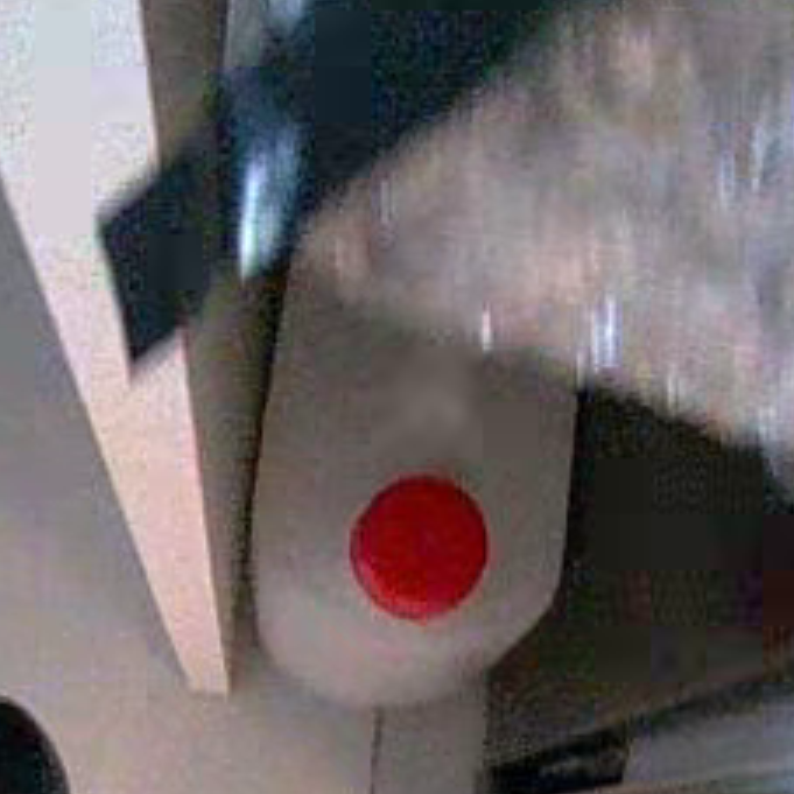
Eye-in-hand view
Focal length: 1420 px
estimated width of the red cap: 2 inches.
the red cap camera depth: 19 inches.
